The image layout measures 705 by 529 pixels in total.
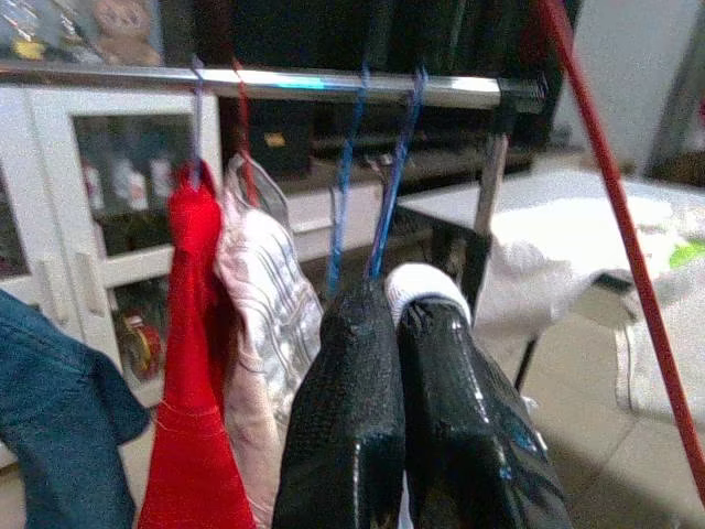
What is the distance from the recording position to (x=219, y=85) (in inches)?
14.04

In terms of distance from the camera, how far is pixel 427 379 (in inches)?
2.60

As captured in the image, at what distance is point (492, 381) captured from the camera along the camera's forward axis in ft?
0.217

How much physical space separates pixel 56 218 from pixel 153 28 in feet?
1.833

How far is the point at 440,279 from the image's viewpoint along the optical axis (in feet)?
0.284

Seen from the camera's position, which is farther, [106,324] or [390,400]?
[106,324]

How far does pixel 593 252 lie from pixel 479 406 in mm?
593

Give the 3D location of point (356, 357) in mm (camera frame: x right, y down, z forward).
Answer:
(0, 14, 66)

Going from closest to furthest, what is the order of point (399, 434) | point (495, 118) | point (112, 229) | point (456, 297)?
point (399, 434) → point (456, 297) → point (495, 118) → point (112, 229)

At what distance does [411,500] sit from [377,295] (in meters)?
0.034

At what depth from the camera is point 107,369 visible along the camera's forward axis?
0.357 meters

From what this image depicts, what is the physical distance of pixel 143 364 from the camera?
3.395 ft

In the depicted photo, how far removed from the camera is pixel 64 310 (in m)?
0.874

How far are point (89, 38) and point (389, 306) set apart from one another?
1182 mm

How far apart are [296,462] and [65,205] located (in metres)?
0.945

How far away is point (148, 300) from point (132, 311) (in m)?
0.040

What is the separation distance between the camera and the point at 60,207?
819 millimetres

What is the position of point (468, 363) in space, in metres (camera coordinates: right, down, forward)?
(0.017, 0.015, 0.068)

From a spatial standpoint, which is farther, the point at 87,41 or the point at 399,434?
the point at 87,41

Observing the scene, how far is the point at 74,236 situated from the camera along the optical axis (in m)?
0.850

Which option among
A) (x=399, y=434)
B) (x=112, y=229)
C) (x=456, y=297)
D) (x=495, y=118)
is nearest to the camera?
(x=399, y=434)

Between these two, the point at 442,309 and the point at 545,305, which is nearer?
the point at 442,309

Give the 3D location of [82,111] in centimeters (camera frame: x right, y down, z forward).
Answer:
(-50.1, -28.1, 79.8)
